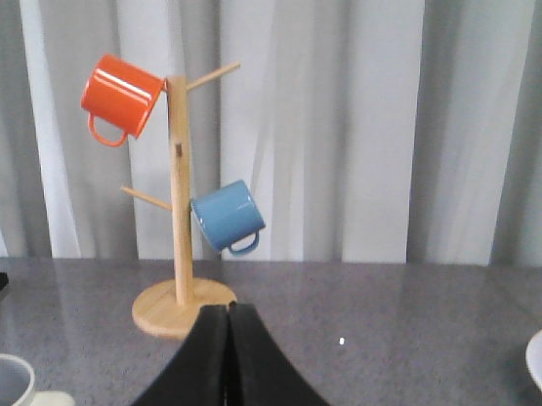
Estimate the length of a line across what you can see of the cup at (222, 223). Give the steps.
Actual span: about 6.7 cm
Edge pixels: (203, 233), (257, 207)
Span in the image = sqrt((257 - 203)^2 + (233 - 207)^2) = 60 px
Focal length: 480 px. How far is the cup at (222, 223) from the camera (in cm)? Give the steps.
Depth = focal length * actual span / span in the image = 480 * 6.7 / 60 = 53.6 cm
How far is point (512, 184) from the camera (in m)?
0.688
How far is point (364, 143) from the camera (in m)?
0.658
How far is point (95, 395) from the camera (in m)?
0.462
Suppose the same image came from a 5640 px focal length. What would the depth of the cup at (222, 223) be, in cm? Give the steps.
Depth = focal length * actual span / span in the image = 5640 * 6.7 / 60 = 629.8 cm
